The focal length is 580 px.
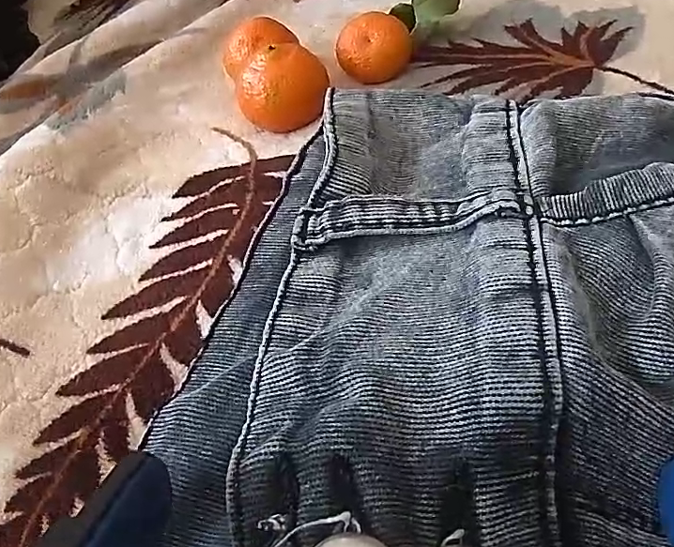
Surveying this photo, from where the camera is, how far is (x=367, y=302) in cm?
13.3

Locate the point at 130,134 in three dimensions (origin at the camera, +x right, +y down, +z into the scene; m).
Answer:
(-0.098, -0.064, 0.252)

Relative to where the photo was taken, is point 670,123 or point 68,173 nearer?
point 670,123

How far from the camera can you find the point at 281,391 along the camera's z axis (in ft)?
0.395

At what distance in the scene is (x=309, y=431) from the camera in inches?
4.21

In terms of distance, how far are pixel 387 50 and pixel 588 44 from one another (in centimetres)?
9.4

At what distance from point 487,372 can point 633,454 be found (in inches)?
1.25

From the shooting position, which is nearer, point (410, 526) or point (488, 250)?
point (410, 526)

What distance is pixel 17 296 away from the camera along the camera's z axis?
19.5cm

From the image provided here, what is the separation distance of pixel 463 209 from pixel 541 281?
0.129 feet

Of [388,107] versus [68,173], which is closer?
[388,107]

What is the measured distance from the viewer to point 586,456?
91 mm

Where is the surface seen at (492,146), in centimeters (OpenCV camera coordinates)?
(4.7, -3.9, 16.9)

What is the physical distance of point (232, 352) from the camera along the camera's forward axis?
149mm

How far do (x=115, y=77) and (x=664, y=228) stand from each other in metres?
0.267

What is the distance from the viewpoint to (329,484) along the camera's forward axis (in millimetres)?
98

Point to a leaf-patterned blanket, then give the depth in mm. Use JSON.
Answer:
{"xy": [20, 247], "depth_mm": 207}

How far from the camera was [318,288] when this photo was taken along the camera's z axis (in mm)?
146
